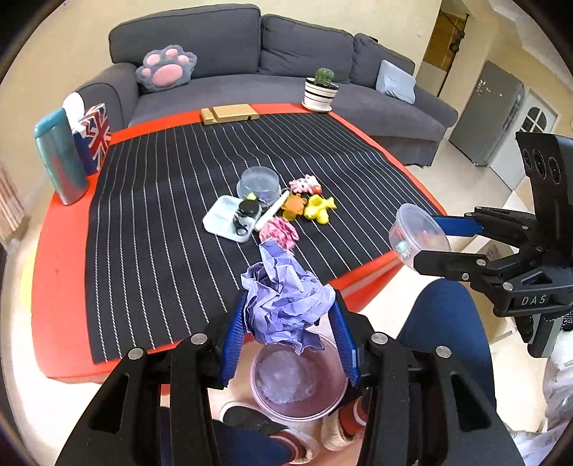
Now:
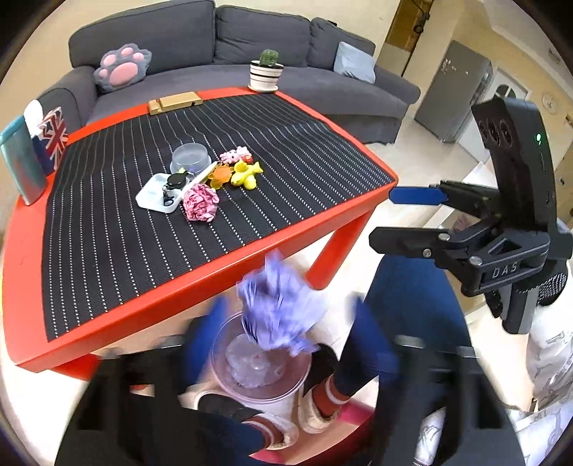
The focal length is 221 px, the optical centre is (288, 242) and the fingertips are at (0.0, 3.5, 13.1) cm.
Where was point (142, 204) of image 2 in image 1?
[210, 229]
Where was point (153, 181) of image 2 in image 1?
[220, 203]
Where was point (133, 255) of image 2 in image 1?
[203, 285]
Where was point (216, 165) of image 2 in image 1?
[288, 195]
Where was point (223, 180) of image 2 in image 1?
[296, 212]
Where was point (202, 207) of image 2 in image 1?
[283, 243]
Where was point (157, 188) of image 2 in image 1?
[226, 213]
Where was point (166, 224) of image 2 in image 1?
[239, 255]
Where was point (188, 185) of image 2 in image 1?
[263, 216]
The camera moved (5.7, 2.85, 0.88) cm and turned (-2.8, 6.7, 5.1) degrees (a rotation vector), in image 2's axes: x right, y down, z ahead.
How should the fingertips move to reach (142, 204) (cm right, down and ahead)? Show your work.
Same point in image 1: (210, 229)
Lens distortion: too large to triangulate
Estimated depth ≈ 21.6 cm
Right of the camera ≈ -17.2 cm
Down from the camera ≈ -4.5 cm
Offset = (right, down, depth) − fingertips = (-17.2, -4.5, 21.6) − (0.0, 3.5, 13.1) = (-17.2, -8.0, 8.5) cm
Between the fingers? no
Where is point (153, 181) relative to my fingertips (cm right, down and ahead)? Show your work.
Same point in image 1: (220, 203)
Lens distortion: too large to triangulate
Estimated depth ≈ 23.7 cm
Right of the camera ≈ -17.5 cm
Down from the camera ≈ -7.9 cm
Offset = (right, down, depth) − fingertips = (-17.5, -7.9, 23.7) − (0.0, 3.5, 13.1) = (-17.5, -11.4, 10.6) cm
Between the fingers? no
